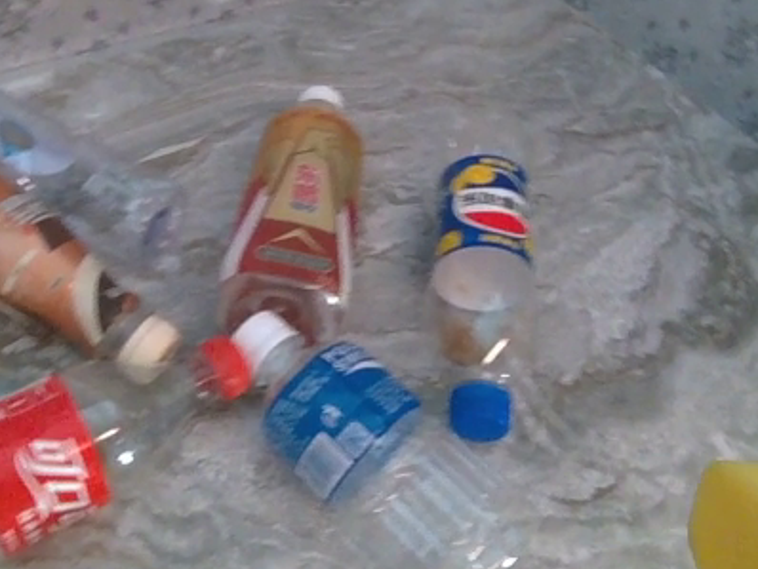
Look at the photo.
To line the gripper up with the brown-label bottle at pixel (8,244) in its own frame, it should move 15 cm to the left and 9 cm down.
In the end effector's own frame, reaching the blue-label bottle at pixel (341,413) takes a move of 1 cm to the right, 14 cm down and 19 cm forward.
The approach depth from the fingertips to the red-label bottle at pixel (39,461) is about 15 cm.
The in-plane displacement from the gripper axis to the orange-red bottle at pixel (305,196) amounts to 1 cm to the left and 9 cm down.
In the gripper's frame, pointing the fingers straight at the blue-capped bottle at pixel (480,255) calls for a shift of 9 cm to the right and 12 cm down.
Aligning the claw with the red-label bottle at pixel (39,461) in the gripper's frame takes 11 cm to the left and 14 cm down.
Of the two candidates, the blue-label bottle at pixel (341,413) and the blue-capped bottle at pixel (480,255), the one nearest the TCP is the blue-label bottle.
